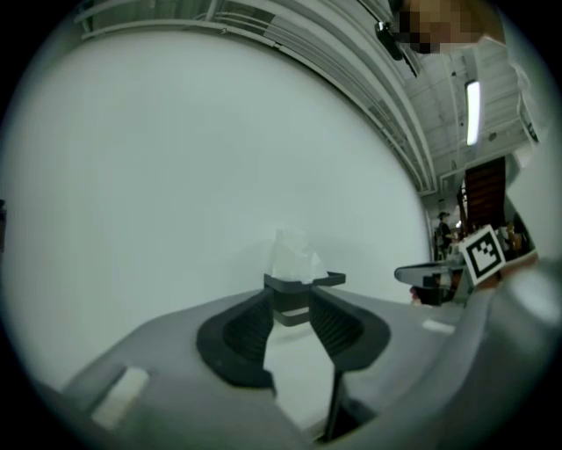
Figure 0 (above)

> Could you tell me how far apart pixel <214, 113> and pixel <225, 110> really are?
40 millimetres
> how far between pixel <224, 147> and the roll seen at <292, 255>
314 millimetres
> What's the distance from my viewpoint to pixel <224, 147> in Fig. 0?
298 millimetres
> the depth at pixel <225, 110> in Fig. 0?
313 millimetres
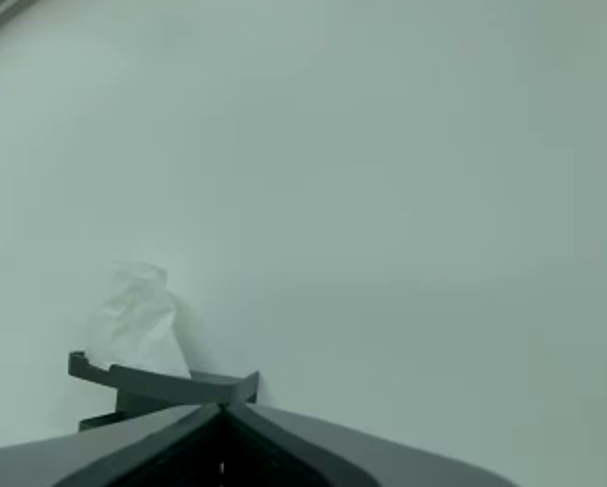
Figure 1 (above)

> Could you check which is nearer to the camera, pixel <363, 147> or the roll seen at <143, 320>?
the roll seen at <143, 320>
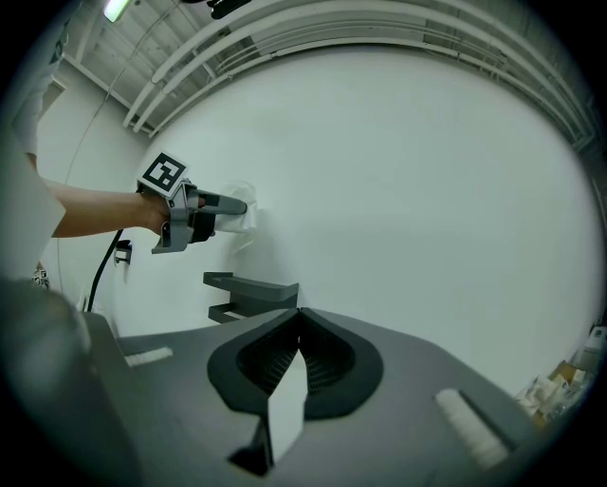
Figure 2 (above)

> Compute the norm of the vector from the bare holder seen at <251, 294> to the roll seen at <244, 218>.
144 millimetres
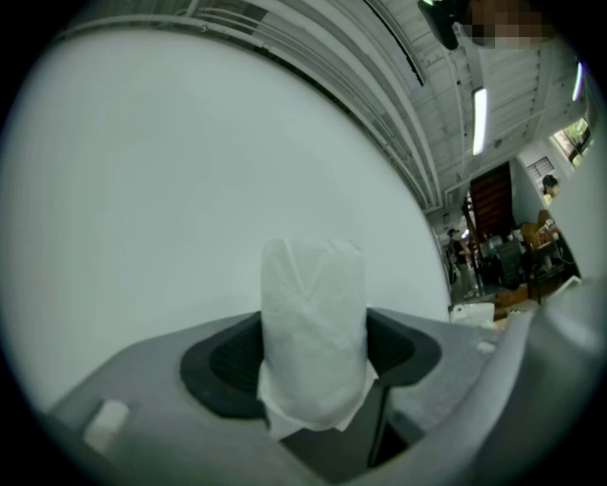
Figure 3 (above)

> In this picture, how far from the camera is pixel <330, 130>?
481 millimetres
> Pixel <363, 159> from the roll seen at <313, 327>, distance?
752 millimetres
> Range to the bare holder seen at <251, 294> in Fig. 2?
227 millimetres
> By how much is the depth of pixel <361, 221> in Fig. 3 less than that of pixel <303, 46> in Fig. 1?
70 millimetres
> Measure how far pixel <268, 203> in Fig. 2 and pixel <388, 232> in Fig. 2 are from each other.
288 millimetres
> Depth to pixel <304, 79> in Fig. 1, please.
401 millimetres
